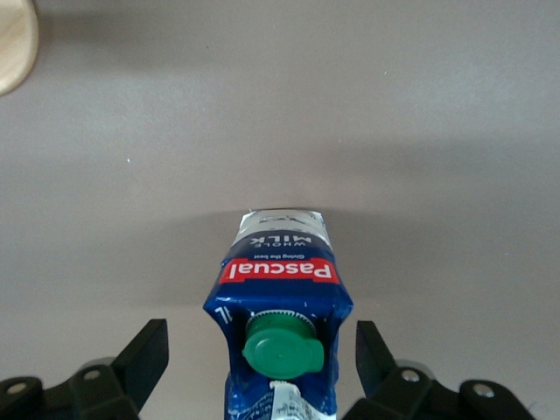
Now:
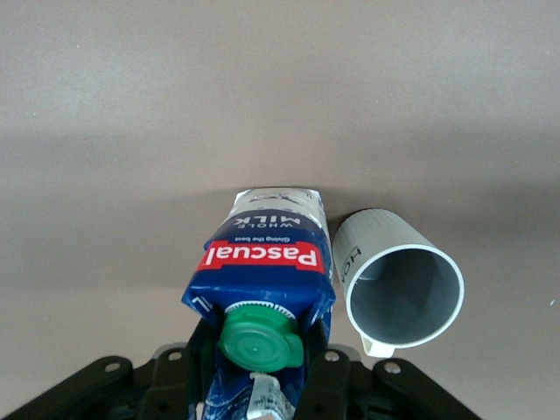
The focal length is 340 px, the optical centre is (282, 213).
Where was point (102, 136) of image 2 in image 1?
[393, 155]
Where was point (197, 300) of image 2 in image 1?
moved
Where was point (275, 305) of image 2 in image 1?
moved
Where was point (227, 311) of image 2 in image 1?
moved
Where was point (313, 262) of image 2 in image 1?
moved
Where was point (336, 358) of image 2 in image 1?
on the gripper
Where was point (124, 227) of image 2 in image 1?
[397, 241]
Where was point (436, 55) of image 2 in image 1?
out of view
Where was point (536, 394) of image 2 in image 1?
out of view
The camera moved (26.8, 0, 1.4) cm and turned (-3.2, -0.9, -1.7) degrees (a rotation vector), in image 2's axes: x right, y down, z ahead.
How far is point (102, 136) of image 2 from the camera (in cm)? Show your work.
Same point in image 1: (393, 155)
Lens distortion: small
With the camera's turn undone = (393, 155) rotated by (3.2, 0.9, 1.7) degrees = (402, 138)
Disparity in x = 402 − 102 = 300 px
Pixels from centre = 402 − 282 = 120 px
Depth = (focal length × move right − pixels from centre × move ahead) / disparity = (340 × 26.8 − 120 × 1.4) / 300 = (9112 − 168) / 300 = 8944 / 300 = 29.8 cm
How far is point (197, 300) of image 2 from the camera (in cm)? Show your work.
Same point in image 1: it moved, so can't triangulate
Depth by eye ≈ 13.4 cm
